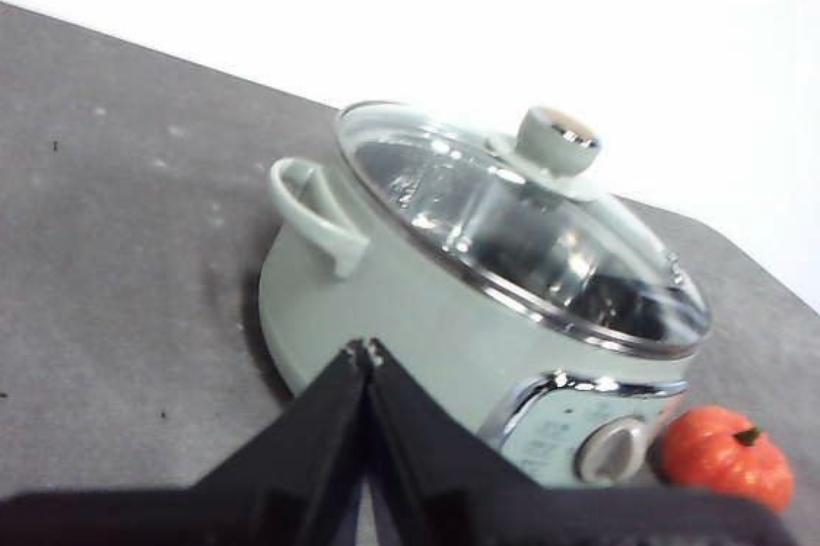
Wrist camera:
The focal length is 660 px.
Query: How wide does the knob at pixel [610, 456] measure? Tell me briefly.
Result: The width across the knob at pixel [610, 456] works out to 4 cm.
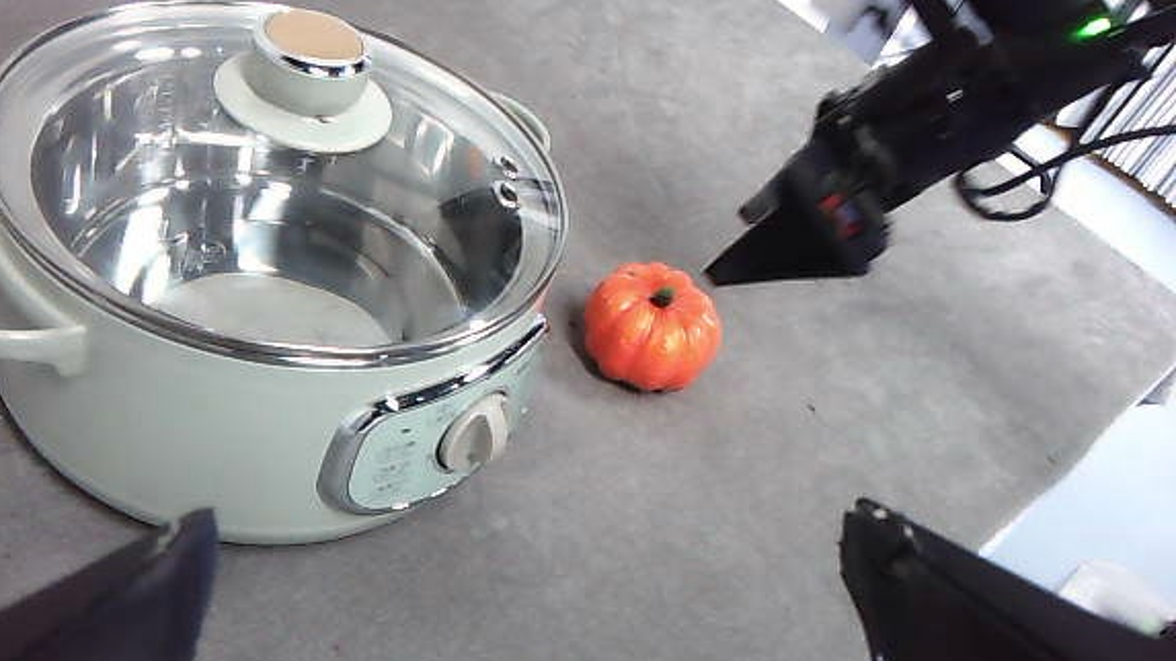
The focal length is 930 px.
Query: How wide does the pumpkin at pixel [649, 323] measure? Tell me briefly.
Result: The width across the pumpkin at pixel [649, 323] works out to 8 cm.
